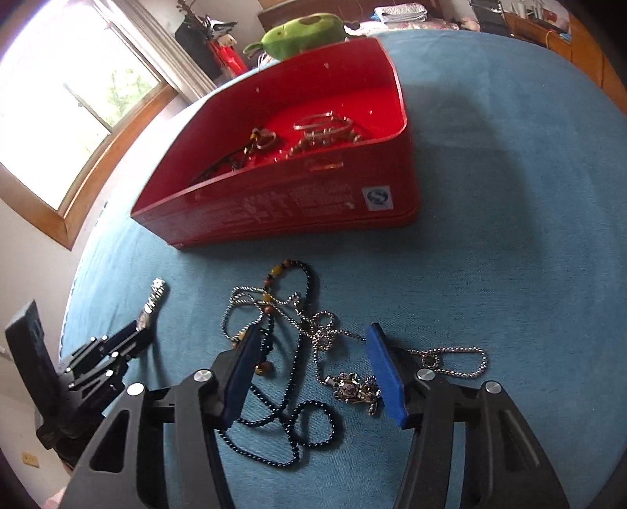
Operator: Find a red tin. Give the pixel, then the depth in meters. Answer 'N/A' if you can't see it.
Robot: (313, 204), 0.137 m
